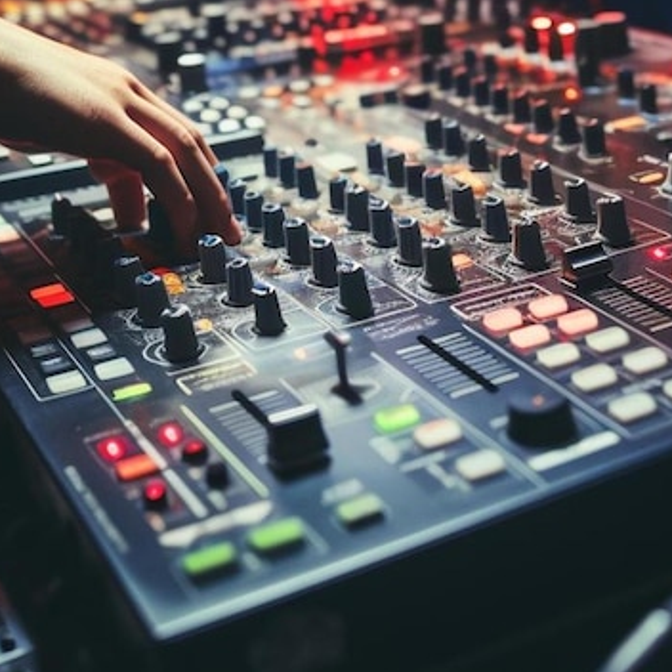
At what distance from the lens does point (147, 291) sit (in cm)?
110

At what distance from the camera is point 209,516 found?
0.84 m

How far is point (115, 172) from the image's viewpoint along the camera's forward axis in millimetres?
1354

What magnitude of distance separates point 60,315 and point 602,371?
1.58ft

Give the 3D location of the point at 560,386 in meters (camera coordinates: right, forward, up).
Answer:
(0.16, 0.95, -0.04)

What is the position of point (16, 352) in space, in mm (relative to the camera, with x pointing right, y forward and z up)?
(-261, 1097, -13)

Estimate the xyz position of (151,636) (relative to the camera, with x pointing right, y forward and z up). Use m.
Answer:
(-0.10, 0.73, -0.16)

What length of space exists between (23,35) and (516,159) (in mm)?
500

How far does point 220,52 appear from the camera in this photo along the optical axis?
6.45 feet

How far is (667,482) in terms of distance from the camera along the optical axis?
34.2 inches

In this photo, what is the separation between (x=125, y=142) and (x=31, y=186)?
1.08ft

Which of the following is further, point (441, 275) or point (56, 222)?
point (56, 222)

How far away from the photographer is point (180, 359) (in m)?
1.05

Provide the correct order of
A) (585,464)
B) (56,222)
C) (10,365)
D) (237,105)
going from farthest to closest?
1. (237,105)
2. (56,222)
3. (10,365)
4. (585,464)

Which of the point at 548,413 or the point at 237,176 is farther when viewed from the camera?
the point at 237,176

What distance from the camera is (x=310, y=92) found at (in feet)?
5.90

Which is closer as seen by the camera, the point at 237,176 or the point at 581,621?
the point at 581,621

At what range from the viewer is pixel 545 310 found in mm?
1060

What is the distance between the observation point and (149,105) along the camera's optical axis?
1.26m

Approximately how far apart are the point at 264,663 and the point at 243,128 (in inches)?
36.6

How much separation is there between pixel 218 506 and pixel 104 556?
3.0 inches

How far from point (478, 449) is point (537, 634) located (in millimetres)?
125

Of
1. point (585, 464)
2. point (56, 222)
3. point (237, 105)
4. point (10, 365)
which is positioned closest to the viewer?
point (585, 464)
